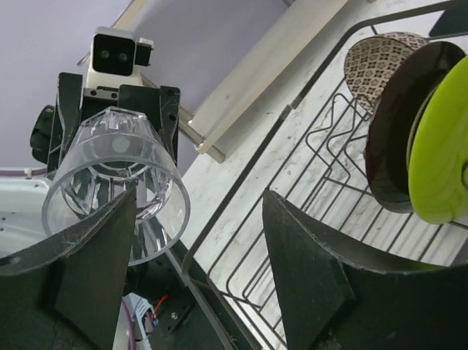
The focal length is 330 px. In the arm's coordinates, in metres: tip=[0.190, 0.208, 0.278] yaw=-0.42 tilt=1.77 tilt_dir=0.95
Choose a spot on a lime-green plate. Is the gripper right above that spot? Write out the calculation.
Lime-green plate: at (440, 155)
Spot straight below the gripper: below the image
Gap right in the image ~ 0.100 m
Gap up in the image ~ 0.081 m
Image right, in the arm's axes = (cos(yaw), sin(yaw)) = (cos(-0.42), sin(-0.42)) = (0.913, -0.408)
Image up, in the arm's axes = (-sin(yaw), cos(yaw)) = (0.408, 0.913)
Move = gap right * image right + gap up * image up = 0.100 * (0.913, -0.408) + 0.081 * (0.408, 0.913) = (0.124, 0.033) m
New position = tip + move = (0.190, 0.208) + (0.124, 0.033) = (0.314, 0.241) m
Length of the move = sqrt(0.124**2 + 0.033**2) = 0.128 m
Lined up (within 0.02 m)? 0.128 >= 0.02, so no
